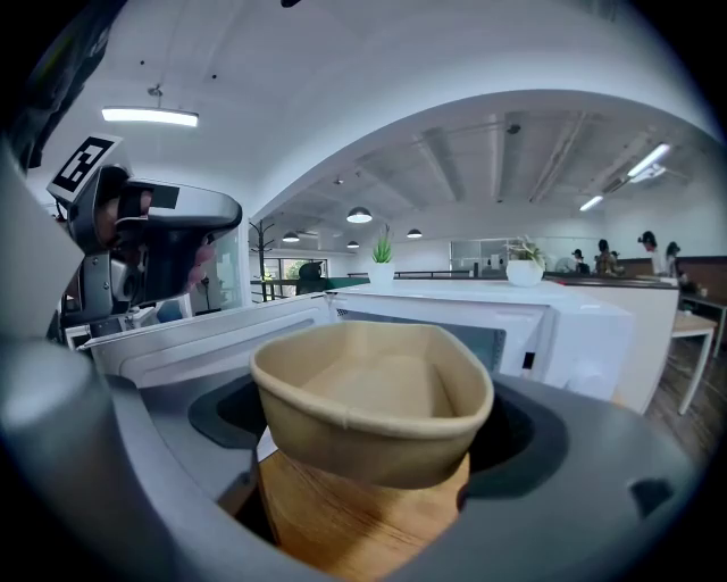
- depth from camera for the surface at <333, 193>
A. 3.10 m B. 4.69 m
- B
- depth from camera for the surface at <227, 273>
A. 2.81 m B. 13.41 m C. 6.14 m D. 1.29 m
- A
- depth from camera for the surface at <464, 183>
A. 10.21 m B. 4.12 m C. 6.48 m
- B
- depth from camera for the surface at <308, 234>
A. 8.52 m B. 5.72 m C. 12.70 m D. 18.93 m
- B
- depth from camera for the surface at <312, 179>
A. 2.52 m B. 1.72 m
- B
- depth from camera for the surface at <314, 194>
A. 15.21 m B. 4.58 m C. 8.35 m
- B
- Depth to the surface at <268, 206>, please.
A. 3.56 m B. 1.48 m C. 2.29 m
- C
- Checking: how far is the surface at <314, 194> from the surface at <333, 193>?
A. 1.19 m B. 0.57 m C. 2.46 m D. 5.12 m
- B
